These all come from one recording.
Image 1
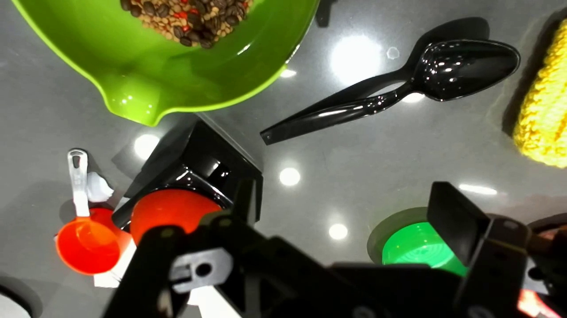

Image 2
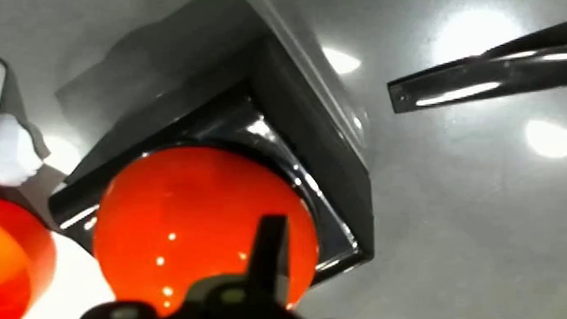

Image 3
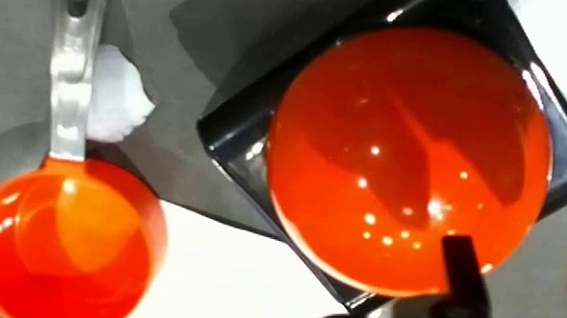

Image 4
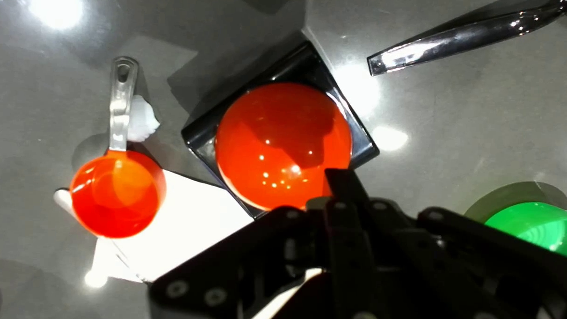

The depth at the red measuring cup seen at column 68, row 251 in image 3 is 35 cm.
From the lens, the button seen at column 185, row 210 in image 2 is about 22 cm away.
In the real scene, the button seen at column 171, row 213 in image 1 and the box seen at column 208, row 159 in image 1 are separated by 6 cm, point to point.
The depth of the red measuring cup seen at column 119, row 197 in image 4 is 33 cm.
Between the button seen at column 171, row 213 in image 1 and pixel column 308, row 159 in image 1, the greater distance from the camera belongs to pixel column 308, row 159 in image 1.
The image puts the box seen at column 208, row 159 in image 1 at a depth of 29 cm.
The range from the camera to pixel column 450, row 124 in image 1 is 33 cm.
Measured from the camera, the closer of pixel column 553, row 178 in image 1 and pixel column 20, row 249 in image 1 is pixel column 553, row 178 in image 1.
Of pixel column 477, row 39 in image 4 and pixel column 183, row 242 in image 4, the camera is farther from pixel column 183, row 242 in image 4.
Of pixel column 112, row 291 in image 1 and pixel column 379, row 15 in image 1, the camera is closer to pixel column 379, row 15 in image 1.
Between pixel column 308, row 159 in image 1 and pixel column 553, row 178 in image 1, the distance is 28 cm.
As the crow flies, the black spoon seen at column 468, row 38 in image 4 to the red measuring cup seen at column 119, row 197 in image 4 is 33 cm.
